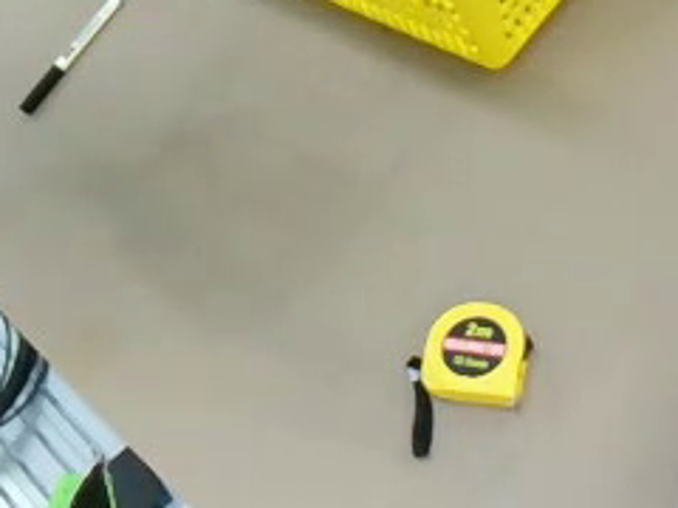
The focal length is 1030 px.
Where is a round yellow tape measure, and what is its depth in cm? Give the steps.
Location: (478, 345)
Edges: (416, 393), (525, 334)
Span in pixels = sqrt((525 - 416)^2 + (393 - 334)^2) = 124 px
Actual span: about 7.4 cm
Distance from the camera = focal length * actual span / span in pixels = 1030 * 7.4 / 124 = 61.5 cm
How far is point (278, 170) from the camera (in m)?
0.737
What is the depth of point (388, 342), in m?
0.630
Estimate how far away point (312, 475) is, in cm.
59.4
